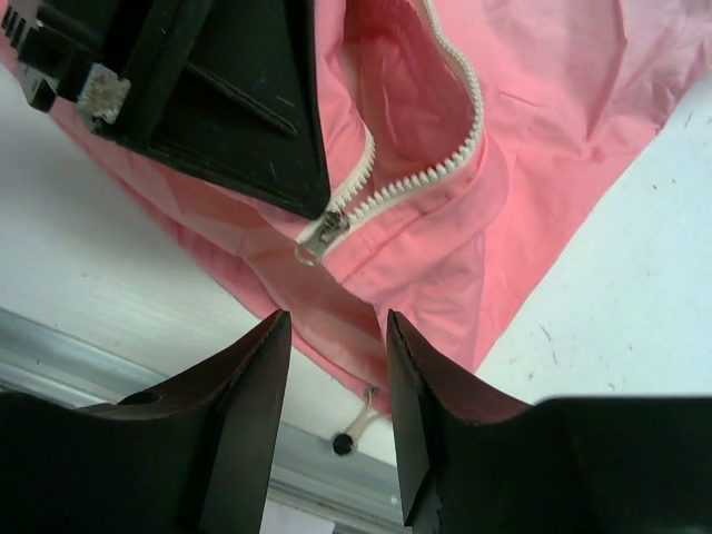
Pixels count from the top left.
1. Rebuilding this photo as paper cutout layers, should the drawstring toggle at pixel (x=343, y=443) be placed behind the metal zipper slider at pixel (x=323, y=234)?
yes
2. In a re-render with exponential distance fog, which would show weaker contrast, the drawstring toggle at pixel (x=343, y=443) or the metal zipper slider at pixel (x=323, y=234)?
the drawstring toggle
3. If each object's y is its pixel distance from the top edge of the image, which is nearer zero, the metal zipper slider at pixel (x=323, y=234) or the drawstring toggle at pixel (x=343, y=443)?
the metal zipper slider
